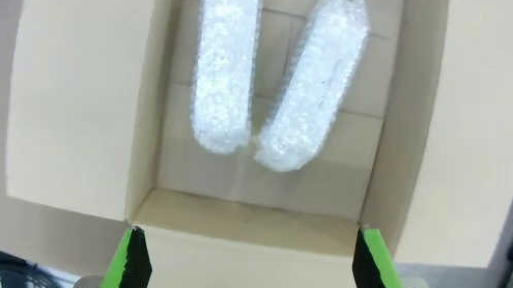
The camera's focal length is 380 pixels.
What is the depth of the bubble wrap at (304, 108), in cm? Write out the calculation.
Actual size: about 16.8 cm
Edges: (279, 170), (349, 0)
Size in pixels = sqrt((349 - 279)^2 + (170 - 0)^2) = 184 px
Depth = focal length * actual size / size in pixels = 380 * 16.8 / 184 = 34.7 cm
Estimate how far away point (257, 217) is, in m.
0.392
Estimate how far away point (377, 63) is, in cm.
39.4
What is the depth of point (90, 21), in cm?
28.8
